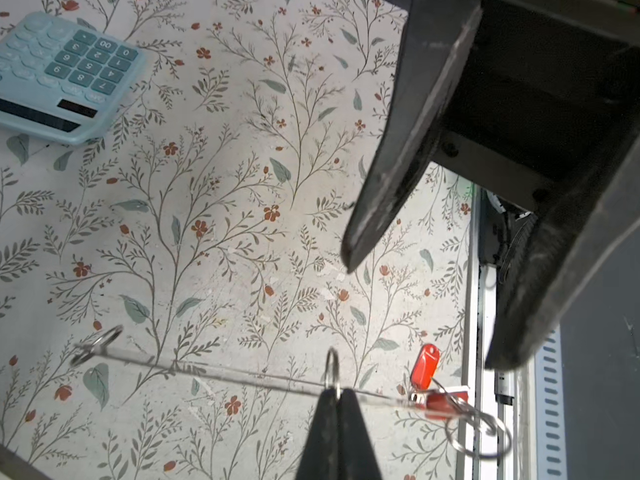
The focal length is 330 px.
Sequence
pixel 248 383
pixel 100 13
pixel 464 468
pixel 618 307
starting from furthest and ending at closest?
pixel 618 307
pixel 100 13
pixel 464 468
pixel 248 383

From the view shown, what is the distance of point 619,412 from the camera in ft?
1.320

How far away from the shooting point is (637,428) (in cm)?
40.2

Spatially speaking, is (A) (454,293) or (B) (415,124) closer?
(B) (415,124)

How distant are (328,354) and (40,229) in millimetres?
295

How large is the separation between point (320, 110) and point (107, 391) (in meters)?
0.353

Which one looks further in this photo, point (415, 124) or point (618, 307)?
point (618, 307)

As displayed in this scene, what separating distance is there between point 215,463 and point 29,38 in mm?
429

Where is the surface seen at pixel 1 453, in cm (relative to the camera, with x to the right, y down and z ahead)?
(-23.9, 14.9, 27.1)

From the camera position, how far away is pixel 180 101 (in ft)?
1.252

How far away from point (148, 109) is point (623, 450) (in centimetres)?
66.5

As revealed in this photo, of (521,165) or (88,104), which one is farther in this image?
(88,104)

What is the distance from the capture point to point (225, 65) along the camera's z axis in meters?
0.406

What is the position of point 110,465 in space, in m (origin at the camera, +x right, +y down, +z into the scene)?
(-0.170, 0.171, 0.290)

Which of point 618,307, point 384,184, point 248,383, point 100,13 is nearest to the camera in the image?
point 384,184

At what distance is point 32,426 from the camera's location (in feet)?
0.937

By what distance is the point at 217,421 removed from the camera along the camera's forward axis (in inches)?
12.33

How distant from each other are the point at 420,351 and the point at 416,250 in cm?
10.8

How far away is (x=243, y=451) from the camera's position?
1.023 ft

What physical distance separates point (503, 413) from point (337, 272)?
0.235m

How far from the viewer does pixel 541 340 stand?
75 millimetres

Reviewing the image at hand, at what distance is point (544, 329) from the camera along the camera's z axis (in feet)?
0.246

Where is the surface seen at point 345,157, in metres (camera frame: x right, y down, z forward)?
(0.033, -0.098, 0.410)
